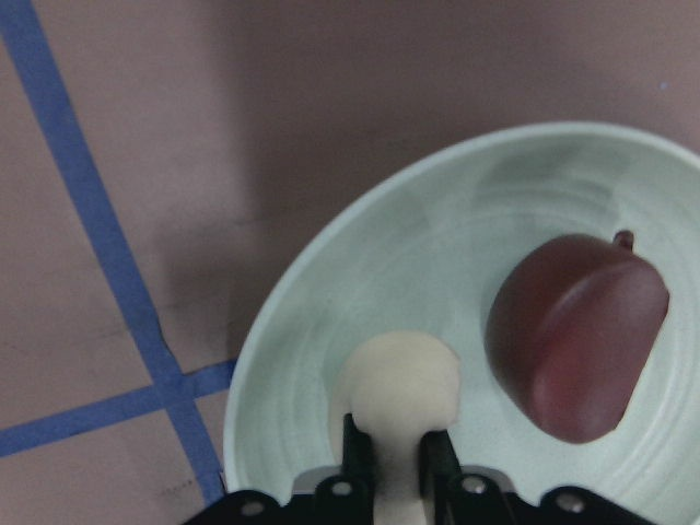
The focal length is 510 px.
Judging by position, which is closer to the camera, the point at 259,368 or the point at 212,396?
the point at 259,368

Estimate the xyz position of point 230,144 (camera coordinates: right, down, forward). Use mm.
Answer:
(-37, -34, 148)

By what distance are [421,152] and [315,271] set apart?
51 millimetres

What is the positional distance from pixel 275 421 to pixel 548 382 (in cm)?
8.8

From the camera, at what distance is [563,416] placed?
15.1 cm

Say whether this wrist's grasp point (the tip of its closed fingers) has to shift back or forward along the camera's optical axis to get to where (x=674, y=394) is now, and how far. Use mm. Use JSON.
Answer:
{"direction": "forward", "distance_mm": 43}

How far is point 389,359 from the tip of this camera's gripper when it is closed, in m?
0.027

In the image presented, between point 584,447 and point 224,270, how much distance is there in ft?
0.533

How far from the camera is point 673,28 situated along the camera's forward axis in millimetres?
161

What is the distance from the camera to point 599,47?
0.520 feet

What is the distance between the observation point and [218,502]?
4.13 inches

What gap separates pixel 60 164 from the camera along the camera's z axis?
14.2 centimetres

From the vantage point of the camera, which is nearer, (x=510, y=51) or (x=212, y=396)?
(x=510, y=51)

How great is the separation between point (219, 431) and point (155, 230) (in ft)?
0.248

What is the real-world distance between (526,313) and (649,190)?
2.32 inches

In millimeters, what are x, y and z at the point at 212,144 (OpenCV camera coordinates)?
(-41, -34, 148)

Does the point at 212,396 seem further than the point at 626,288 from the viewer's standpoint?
Yes

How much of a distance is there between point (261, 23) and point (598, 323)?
0.416 ft

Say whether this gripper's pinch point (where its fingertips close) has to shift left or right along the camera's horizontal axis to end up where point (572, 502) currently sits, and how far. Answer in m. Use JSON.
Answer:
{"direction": "right", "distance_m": 0.034}

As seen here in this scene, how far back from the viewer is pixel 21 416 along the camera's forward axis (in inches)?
6.49

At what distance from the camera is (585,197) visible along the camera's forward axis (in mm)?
168

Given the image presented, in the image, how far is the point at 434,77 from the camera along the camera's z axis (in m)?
0.152

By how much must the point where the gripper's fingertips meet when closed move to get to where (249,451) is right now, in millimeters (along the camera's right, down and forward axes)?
(-45, 2, 1)

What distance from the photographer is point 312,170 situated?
155 millimetres

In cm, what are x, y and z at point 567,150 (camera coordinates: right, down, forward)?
(6.3, -3.3, 14.9)
